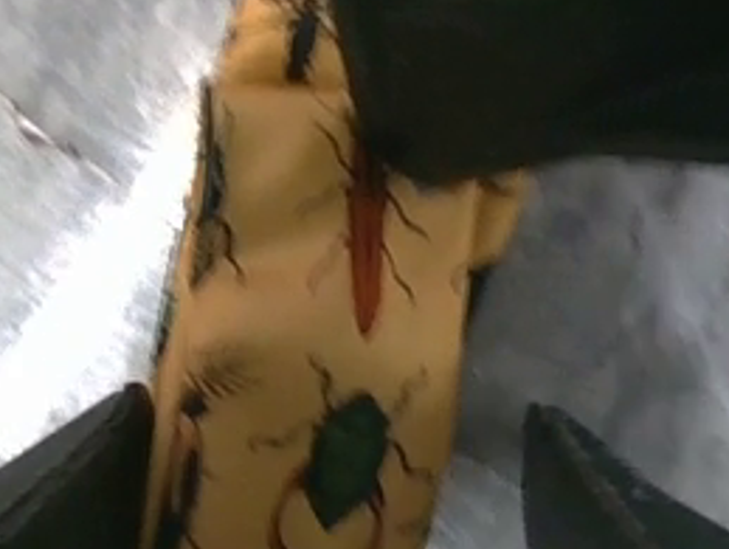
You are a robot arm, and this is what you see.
Question: Estimate how far from the lens the spot at [32, 12] is. Roughly is fine. Tell me briefly.
Answer: 0.14 meters from the camera.

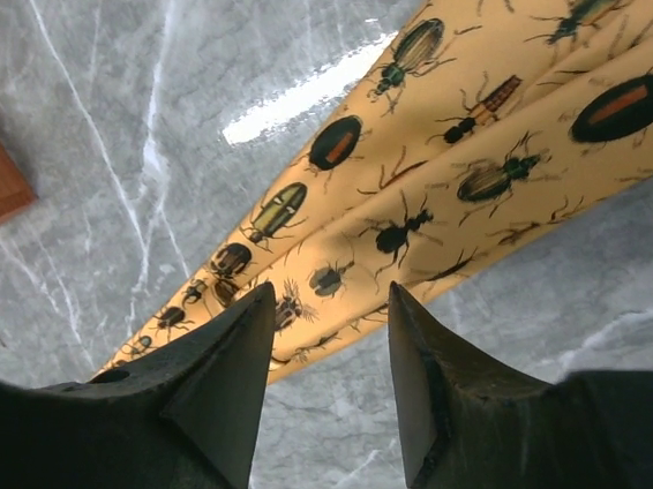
Question: Estimate how far from the lens the spot at [222, 371] is. Roughly is fine. Tell me briefly.
Answer: 0.09 meters from the camera.

